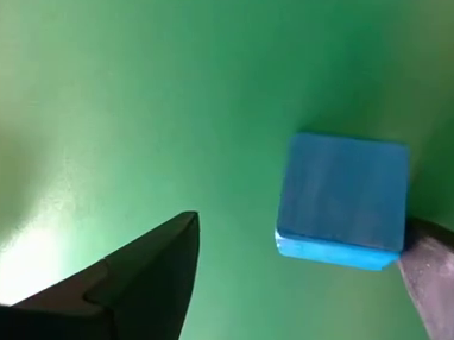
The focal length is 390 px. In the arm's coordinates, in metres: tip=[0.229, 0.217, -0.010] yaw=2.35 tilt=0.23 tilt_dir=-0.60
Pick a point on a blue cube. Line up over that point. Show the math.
Blue cube: at (340, 227)
Going straight down, the gripper lands at: (305, 231)
Gap right in the picture ≈ 0.010 m
Gap up in the picture ≈ 0.013 m
Picture right, in the arm's axes = (cos(yaw), sin(yaw)) = (cos(2.35), sin(2.35)) = (-0.703, 0.711)
Picture up, in the arm's axes = (-sin(yaw), cos(yaw)) = (-0.711, -0.703)
Move = gap right * picture right + gap up * picture up = 0.010 * (-0.703, 0.711) + 0.013 * (-0.711, -0.703) = (-0.016, -0.002) m
Target = tip + move = (0.229, 0.217) + (-0.016, -0.002) = (0.213, 0.215) m
Length of the move = sqrt((-0.016)^2 + (-0.002)^2) = 0.016 m
Already lined up (within 0.02 m)? 0.016 < 0.02, so yes
